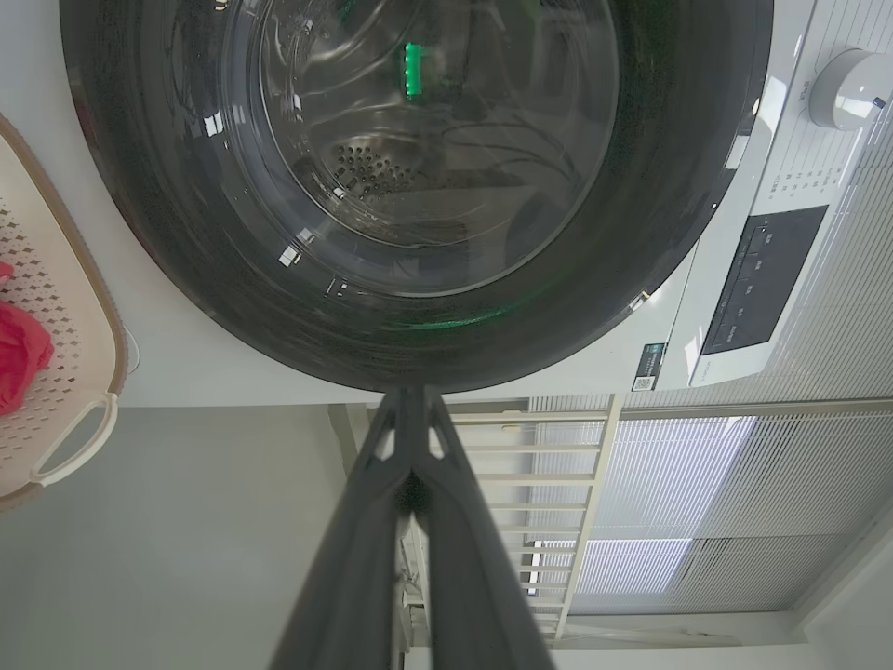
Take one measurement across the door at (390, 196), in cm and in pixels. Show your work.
Actual span ≈ 47.0 cm
Edge pixels: (113, 196), (721, 196)
Span in the image = 721 - 113 = 608 px
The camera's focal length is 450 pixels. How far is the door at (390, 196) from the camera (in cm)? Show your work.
Distance from the camera = focal length · actual span / span in the image = 450 · 47.0 / 608 = 34.8 cm
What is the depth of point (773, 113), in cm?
33.7
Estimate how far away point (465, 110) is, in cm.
37.5
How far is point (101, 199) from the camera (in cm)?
39.9
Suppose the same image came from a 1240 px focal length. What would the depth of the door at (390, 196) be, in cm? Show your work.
Distance from the camera = focal length · actual span / span in the image = 1240 · 47.0 / 608 = 95.9 cm
